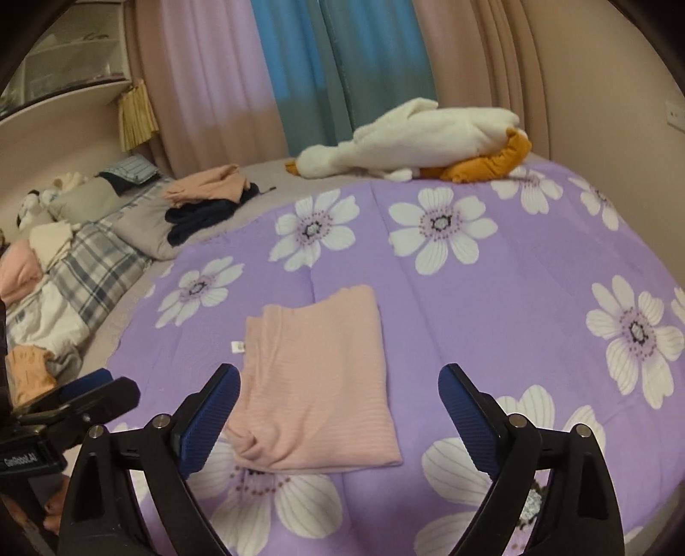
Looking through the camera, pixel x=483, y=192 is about five hundred thirty-eight millimetres away.
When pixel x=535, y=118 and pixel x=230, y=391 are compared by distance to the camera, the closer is pixel x=230, y=391.
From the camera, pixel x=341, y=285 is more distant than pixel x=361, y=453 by two hundred sixty-one millimetres.
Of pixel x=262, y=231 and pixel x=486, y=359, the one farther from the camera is pixel x=262, y=231.
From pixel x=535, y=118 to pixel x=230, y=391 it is one thousand seven hundred twenty-eight millimetres.
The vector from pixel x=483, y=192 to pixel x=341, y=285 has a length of four hundred nineteen millimetres.
